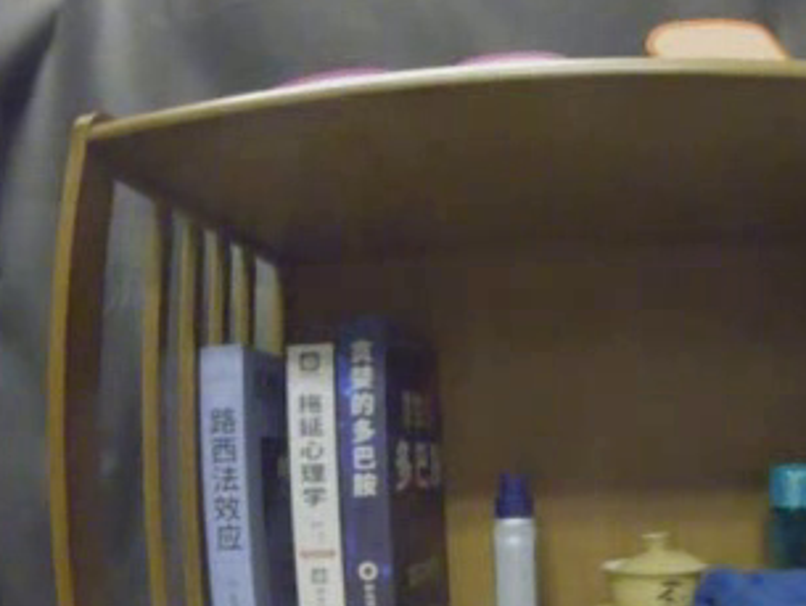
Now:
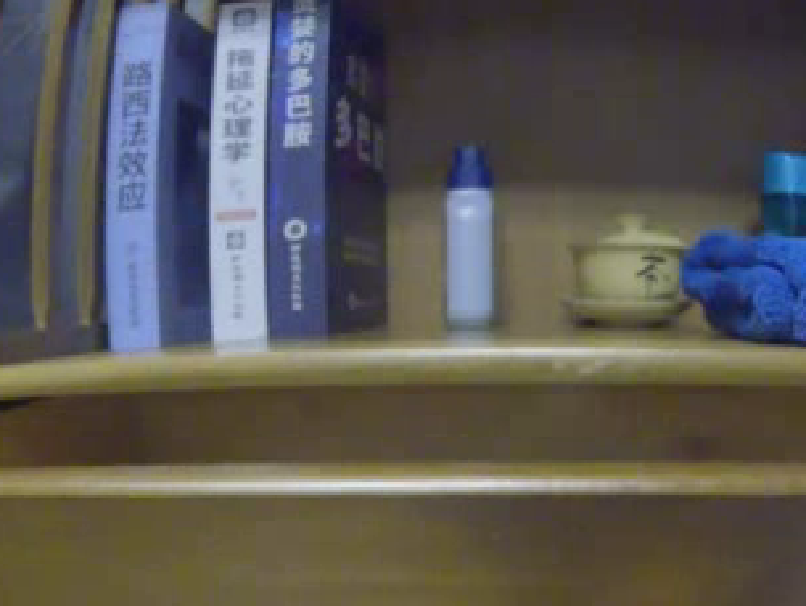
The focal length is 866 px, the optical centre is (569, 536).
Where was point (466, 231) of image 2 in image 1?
[512, 556]
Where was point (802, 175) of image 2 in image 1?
[805, 486]
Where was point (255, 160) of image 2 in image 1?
[330, 504]
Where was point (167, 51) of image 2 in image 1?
[246, 394]
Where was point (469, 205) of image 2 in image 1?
[514, 533]
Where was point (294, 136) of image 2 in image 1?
[362, 486]
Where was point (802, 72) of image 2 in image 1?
out of view
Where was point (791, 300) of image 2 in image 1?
out of view
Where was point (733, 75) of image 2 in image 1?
[748, 369]
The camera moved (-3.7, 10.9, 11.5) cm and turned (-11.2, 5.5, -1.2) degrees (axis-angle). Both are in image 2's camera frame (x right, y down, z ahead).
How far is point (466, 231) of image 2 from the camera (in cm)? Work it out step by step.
In image 1: (512, 556)
Lens distortion: too large to triangulate
Depth by eye ≈ 50.7 cm
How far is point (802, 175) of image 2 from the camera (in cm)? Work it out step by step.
In image 1: (805, 486)
Lens distortion: too large to triangulate
Depth by eye ≈ 52.4 cm
